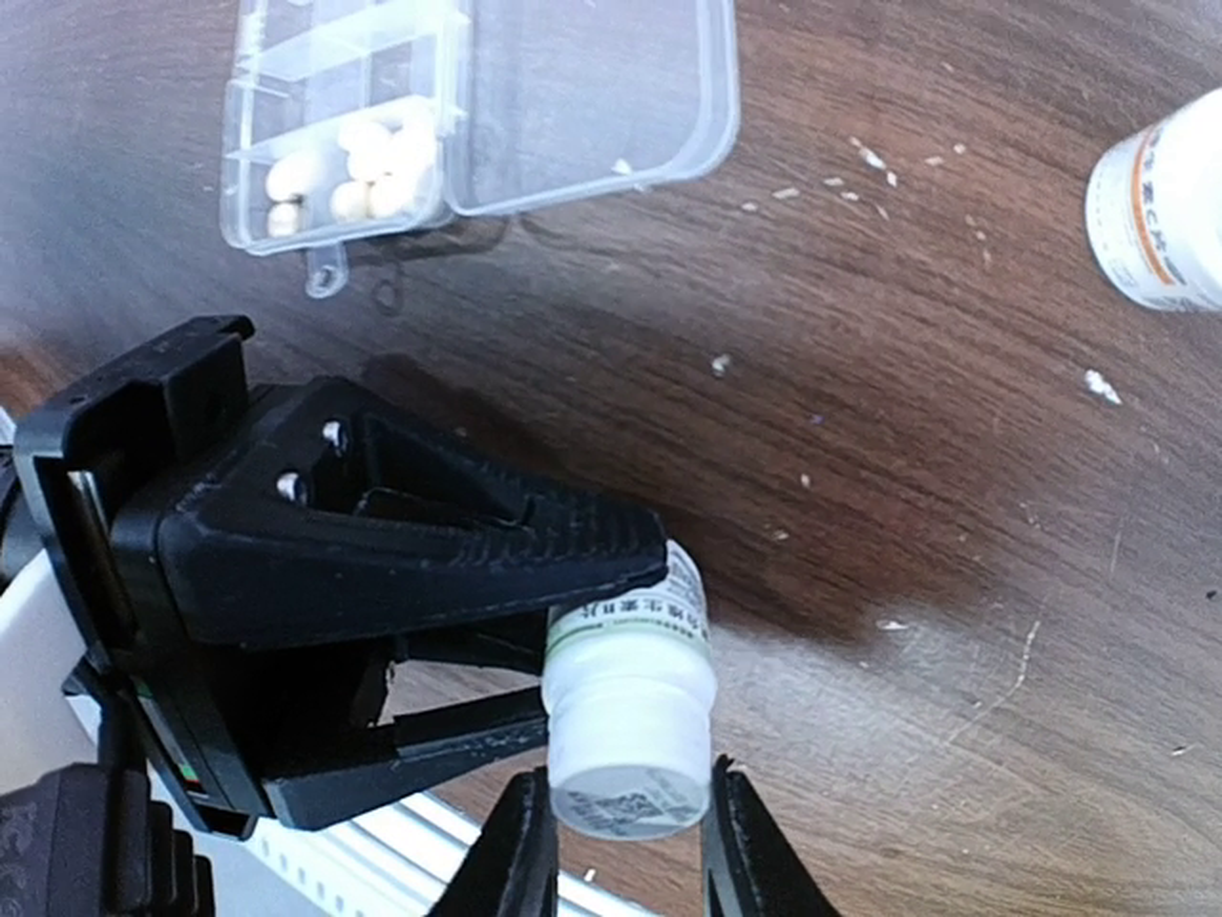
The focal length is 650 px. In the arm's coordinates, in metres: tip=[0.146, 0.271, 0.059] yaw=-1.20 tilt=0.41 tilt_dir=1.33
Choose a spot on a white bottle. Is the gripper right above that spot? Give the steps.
White bottle: at (631, 682)
Going straight down, the gripper lands at: (630, 801)
Error right in the picture ≈ -0.001 m
Error up in the picture ≈ 0.021 m
Picture right, in the arm's axes = (cos(yaw), sin(yaw)) = (cos(-1.20), sin(-1.20)) = (0.362, -0.932)
Picture up, in the arm's axes = (-sin(yaw), cos(yaw)) = (0.932, 0.362)
Move = error right × picture right + error up × picture up = -0.001 × (0.362, -0.932) + 0.021 × (0.932, 0.362) = (0.019, 0.009) m
Target = tip + move = (0.146, 0.271) + (0.019, 0.009) = (0.165, 0.280) m
Distance to move = √(0.019² + 0.009²) = 0.021 m
Lined up (within 0.02 m)? 0.021 ≥ 0.02, so no
